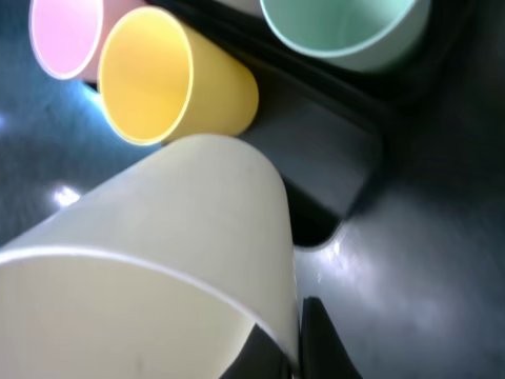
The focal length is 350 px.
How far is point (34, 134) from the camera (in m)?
0.385
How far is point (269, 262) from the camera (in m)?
0.083
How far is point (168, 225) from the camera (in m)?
0.070
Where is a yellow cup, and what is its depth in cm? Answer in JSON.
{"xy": [177, 88], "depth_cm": 22.8}
